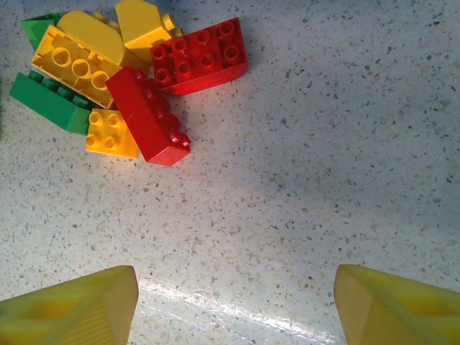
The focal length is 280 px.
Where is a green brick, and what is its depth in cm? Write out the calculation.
Position in the image: (61, 106)
Edges: (44, 116), (63, 85)
Apparent size = sqrt((63 - 44)**2 + (116 - 85)**2) = 36 px
Actual size ~ 2.6 cm
Depth = focal length * actual size / apparent size = 280 * 2.6 / 36 = 20.2 cm
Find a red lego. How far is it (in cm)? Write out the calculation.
Position in the image: (205, 59)
Edges: (154, 75), (244, 45)
Apparent size = sqrt((244 - 154)**2 + (75 - 45)**2) = 95 px
Actual size ~ 6.1 cm
Depth = focal length * actual size / apparent size = 280 * 6.1 / 95 = 18.0 cm
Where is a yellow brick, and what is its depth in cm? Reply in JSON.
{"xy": [109, 136], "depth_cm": 19.2}
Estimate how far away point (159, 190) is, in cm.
20.5
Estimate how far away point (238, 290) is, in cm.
18.6
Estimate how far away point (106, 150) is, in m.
0.196
